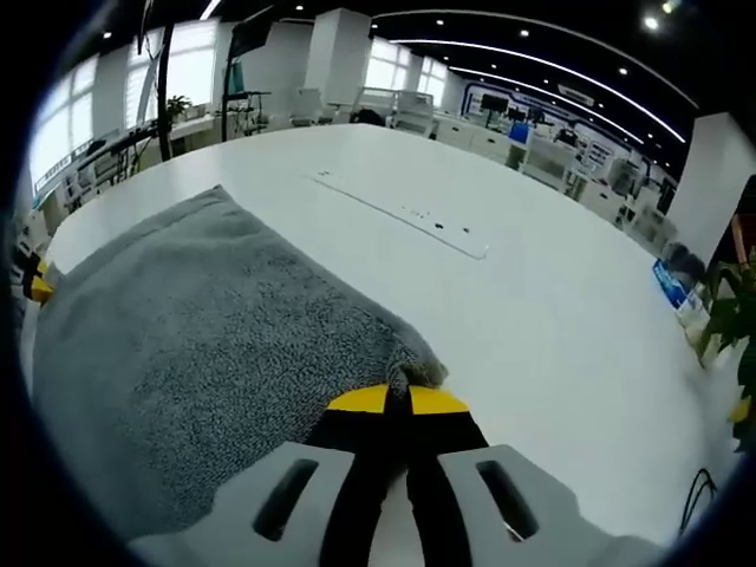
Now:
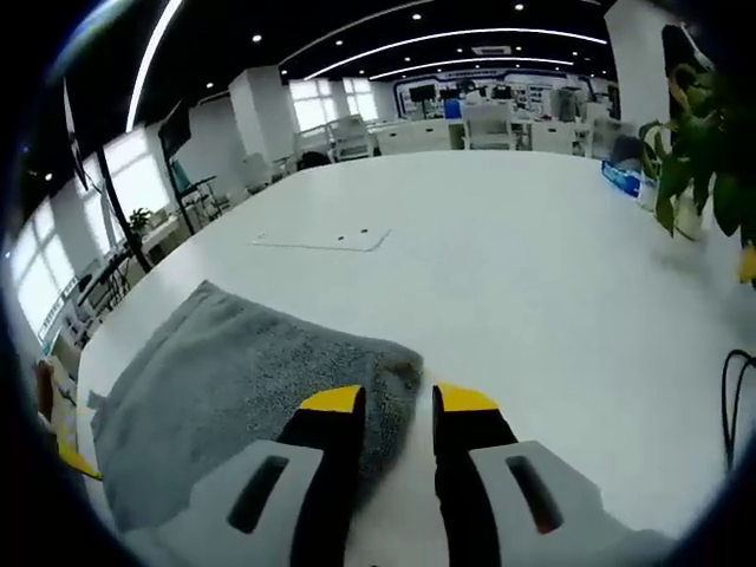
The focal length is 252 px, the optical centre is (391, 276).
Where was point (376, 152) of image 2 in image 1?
[431, 137]
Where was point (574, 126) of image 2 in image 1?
[624, 202]
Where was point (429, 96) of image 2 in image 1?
[497, 108]
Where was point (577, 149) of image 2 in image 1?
[618, 223]
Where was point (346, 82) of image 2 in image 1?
[427, 61]
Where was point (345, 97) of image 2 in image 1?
[419, 74]
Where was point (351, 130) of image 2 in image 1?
[413, 106]
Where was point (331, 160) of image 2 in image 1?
[387, 125]
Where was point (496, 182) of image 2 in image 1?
[575, 234]
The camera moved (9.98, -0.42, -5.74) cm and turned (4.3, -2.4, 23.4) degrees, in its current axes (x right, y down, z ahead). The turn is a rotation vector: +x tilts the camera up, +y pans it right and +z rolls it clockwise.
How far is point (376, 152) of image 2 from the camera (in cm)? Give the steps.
Same point in image 1: (431, 137)
Lens distortion: too large to triangulate
Depth ≈ 259.8 cm
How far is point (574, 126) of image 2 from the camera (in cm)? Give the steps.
Same point in image 1: (624, 202)
Lens distortion: too large to triangulate
Depth ≈ 149.2 cm
